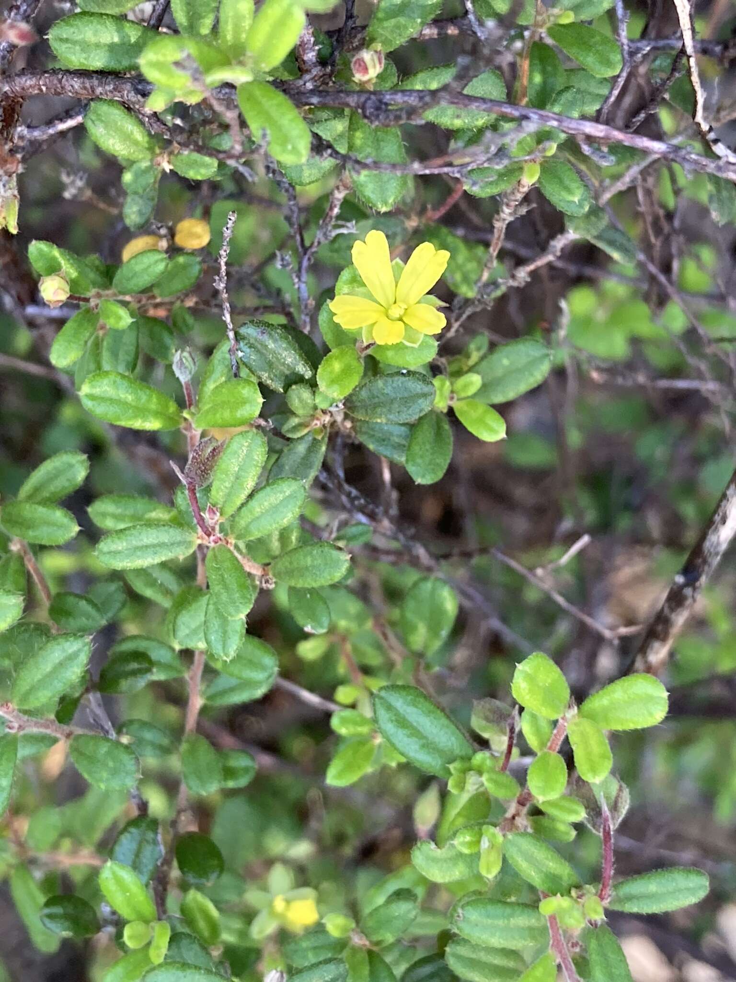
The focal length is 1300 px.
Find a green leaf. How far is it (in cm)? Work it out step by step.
Pixel: (98, 42)
Edge pixels: (48, 39), (145, 44)
Size in pixels = √((145 - 48)² + (44 - 39)²) = 97 px
Physical size ≈ 1.4 cm
Distance from the camera = focal length × physical size / size in pixels = 1300 × 1.4 / 97 = 18.8 cm
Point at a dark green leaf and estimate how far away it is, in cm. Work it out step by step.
Pixel: (419, 729)
Edge pixels: (376, 692), (454, 760)
Size in pixels = √((454 - 376)² + (760 - 692)²) = 103 px
Physical size ≈ 1.7 cm
Distance from the camera = focal length × physical size / size in pixels = 1300 × 1.7 / 103 = 21.5 cm
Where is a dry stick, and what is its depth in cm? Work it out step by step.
Pixel: (223, 290)
Edge pixels: (231, 211), (233, 376)
Size in pixels = √((233 - 231)² + (376 - 211)²) = 165 px
Physical size ≈ 2.5 cm
Distance from the camera = focal length × physical size / size in pixels = 1300 × 2.5 / 165 = 19.7 cm
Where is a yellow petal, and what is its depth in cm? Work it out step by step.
Pixel: (376, 267)
Edge pixels: (368, 233), (386, 307)
Size in pixels = √((386 - 368)² + (307 - 233)²) = 76 px
Physical size ≈ 1.1 cm
Distance from the camera = focal length × physical size / size in pixels = 1300 × 1.1 / 76 = 18.8 cm
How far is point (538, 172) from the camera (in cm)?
20.2
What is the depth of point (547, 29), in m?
0.206
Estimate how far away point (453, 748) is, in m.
0.212
